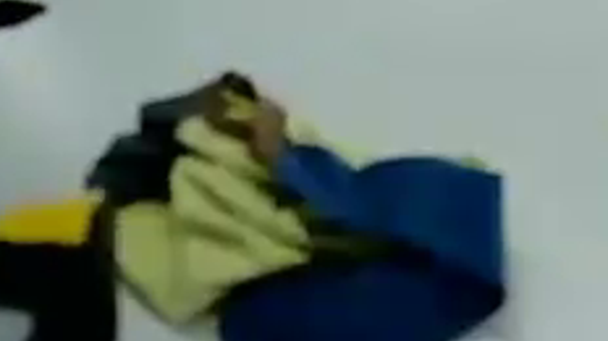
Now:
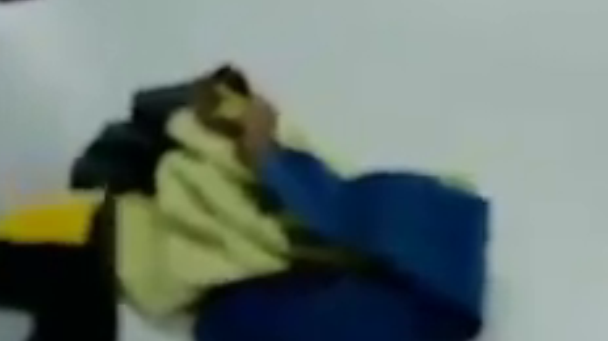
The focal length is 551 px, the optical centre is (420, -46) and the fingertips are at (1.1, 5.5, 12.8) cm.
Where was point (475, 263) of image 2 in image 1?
[495, 237]
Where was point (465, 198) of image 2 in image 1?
[480, 174]
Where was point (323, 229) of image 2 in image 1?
[342, 218]
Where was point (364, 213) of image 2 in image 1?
[381, 199]
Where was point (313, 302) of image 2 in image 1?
[335, 291]
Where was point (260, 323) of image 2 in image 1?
[285, 317]
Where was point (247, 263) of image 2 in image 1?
[267, 258]
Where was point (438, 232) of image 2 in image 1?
[456, 210]
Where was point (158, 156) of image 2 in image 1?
[170, 162]
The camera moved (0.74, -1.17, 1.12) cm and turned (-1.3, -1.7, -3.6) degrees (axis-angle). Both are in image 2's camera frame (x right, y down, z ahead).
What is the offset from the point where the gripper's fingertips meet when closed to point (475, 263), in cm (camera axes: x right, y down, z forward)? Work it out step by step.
In image 1: (495, 237)
Lens distortion: too large to triangulate
Estimated depth ≈ 21.3 cm
Right of the camera ≈ 2.4 cm
Down from the camera ≈ 13.5 cm
From the fingertips = (right, down, depth) − fingertips = (2.4, 13.5, 21.3) − (1.1, 5.5, 12.8) = (1.3, 8.0, 8.5) cm
Would closing now pinch that exact spot? no
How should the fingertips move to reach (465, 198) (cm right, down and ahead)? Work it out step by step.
In image 1: (480, 174)
Lens distortion: too large to triangulate
Estimated depth ≈ 24.0 cm
Right of the camera ≈ 2.1 cm
Down from the camera ≈ 11.4 cm
From the fingertips = (right, down, depth) − fingertips = (2.1, 11.4, 24.0) − (1.1, 5.5, 12.8) = (1.0, 5.9, 11.2) cm
Would closing now pinch that exact spot? no
